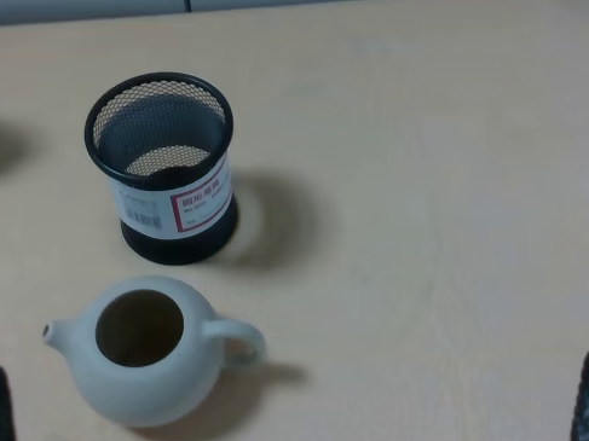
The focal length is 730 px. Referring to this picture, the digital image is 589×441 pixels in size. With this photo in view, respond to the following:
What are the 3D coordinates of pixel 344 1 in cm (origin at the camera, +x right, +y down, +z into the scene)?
(4.4, -19.3, 65.4)

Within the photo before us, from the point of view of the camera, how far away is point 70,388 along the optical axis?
0.447 m

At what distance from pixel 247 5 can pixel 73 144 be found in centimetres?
21.7

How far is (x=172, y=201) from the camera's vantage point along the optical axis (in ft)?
1.437

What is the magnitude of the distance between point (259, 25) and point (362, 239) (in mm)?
233

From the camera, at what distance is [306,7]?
0.649 m

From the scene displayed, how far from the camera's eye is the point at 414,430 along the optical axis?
43.6 centimetres

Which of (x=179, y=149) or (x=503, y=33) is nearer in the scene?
(x=179, y=149)

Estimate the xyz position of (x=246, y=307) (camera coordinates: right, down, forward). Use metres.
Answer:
(-0.032, 0.057, 0.480)

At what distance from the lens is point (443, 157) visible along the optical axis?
0.553 metres

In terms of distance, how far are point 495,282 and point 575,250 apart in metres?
0.062

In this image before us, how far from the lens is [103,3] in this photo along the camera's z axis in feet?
2.136

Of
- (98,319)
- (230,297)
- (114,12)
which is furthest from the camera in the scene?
(114,12)

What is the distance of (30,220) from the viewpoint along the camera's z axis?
1.694 feet

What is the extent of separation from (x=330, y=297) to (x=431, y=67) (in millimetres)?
232

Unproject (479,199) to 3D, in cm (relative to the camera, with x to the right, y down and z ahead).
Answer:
(13.2, -1.5, 53.1)

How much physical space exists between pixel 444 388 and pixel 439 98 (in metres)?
0.242

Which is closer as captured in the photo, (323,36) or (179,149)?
(179,149)

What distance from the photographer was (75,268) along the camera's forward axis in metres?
0.495

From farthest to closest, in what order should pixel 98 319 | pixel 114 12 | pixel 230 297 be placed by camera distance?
1. pixel 114 12
2. pixel 230 297
3. pixel 98 319

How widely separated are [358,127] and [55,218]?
0.235 meters

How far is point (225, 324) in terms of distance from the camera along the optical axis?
1.342ft
